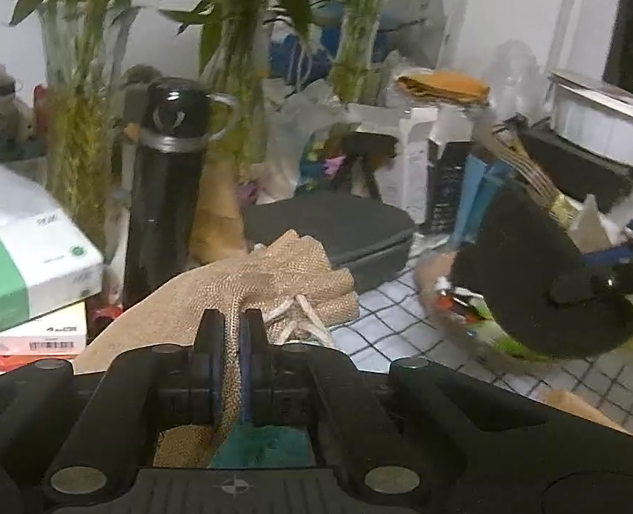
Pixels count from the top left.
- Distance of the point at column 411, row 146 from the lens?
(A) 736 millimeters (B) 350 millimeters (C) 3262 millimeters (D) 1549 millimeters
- (A) 736 millimeters
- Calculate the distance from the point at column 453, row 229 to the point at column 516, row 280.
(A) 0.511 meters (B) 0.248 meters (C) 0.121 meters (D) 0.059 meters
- (A) 0.511 meters
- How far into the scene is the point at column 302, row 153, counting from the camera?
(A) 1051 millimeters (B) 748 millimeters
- (B) 748 millimeters
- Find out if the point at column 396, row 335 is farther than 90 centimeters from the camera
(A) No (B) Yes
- (A) No
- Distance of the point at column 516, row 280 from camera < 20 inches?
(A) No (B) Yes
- (B) Yes
